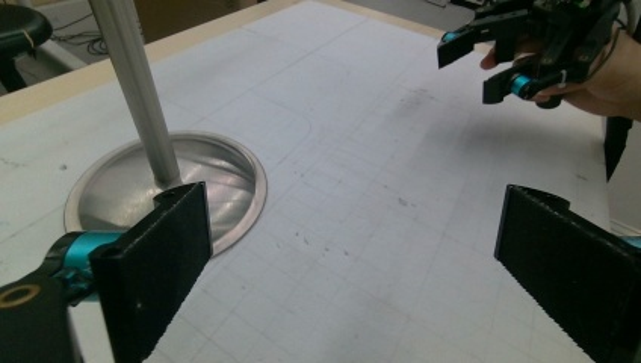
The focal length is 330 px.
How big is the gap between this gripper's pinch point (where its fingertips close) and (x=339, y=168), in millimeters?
188

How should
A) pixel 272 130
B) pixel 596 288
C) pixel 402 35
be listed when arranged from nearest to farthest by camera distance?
pixel 596 288 → pixel 272 130 → pixel 402 35

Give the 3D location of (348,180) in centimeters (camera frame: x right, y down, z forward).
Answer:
(2.4, -0.1, 29.0)

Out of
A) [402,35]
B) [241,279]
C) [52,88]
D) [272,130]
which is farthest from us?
[402,35]

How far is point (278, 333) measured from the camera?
194 mm

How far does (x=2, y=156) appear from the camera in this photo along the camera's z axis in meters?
0.267

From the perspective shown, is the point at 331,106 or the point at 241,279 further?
the point at 331,106

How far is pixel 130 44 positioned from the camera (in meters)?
0.178

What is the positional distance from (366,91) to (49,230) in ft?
1.099

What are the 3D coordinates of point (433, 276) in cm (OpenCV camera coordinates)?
(8.0, 6.7, 23.2)

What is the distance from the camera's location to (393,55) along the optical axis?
486 millimetres

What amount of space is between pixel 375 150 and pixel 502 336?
0.186 meters

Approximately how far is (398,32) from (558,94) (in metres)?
0.305

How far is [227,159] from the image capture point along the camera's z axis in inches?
11.26

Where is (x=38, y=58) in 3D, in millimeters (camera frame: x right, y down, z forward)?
(-1225, -536, 1414)

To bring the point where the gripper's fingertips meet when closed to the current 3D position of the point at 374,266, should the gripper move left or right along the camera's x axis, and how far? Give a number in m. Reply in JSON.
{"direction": "right", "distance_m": 0.028}

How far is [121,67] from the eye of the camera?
0.602ft

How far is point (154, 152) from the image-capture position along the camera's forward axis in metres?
0.226

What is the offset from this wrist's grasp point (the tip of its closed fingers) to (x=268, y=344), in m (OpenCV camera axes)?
(-0.040, 0.086, 0.076)

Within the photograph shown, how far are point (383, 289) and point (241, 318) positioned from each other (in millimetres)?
94

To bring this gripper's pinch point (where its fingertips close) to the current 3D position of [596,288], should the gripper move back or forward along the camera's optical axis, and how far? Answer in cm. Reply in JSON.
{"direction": "back", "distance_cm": 5.0}

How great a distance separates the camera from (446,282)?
230 mm

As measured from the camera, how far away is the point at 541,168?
333mm

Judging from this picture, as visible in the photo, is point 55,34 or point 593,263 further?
point 55,34

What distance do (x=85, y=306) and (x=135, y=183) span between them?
0.094m

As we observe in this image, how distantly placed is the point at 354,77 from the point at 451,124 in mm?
136
